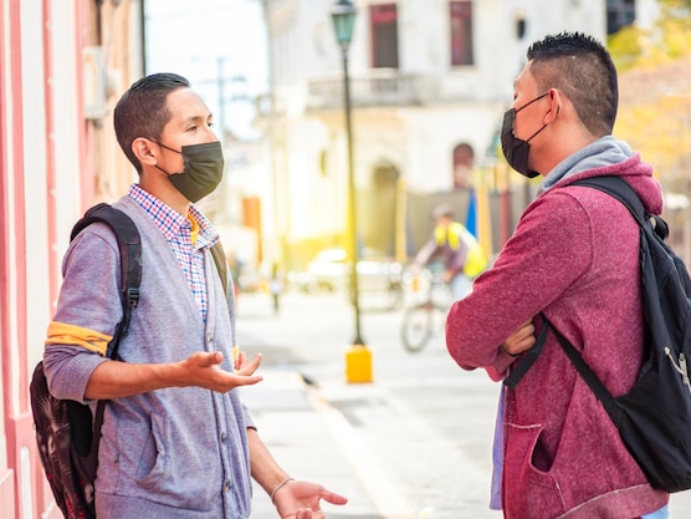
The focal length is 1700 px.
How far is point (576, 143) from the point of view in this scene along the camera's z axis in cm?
394

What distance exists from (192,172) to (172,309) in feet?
1.21

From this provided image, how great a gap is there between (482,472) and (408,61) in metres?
54.3

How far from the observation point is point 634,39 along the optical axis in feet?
176

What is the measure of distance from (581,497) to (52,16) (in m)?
4.95

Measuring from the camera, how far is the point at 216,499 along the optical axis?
3901 mm

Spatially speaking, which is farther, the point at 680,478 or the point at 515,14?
the point at 515,14

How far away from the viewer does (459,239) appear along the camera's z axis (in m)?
23.5

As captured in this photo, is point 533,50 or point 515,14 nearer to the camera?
point 533,50

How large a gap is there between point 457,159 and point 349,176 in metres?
44.3

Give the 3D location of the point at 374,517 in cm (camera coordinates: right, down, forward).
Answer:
(16, 139, 916)

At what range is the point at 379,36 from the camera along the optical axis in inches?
2581

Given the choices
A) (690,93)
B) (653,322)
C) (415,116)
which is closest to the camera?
(653,322)

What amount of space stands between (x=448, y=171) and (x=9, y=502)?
58262 mm

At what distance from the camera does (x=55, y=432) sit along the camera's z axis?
381cm

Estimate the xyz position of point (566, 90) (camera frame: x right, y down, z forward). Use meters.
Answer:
(0.51, -0.39, 3.94)

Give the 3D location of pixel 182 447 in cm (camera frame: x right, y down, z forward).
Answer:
(-37, 42, 382)

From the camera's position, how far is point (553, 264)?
368 centimetres

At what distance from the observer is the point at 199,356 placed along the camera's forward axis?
3.51 m

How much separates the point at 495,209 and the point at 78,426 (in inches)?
2120

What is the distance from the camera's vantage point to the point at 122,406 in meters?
3.81

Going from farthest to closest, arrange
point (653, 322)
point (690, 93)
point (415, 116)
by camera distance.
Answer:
1. point (415, 116)
2. point (690, 93)
3. point (653, 322)
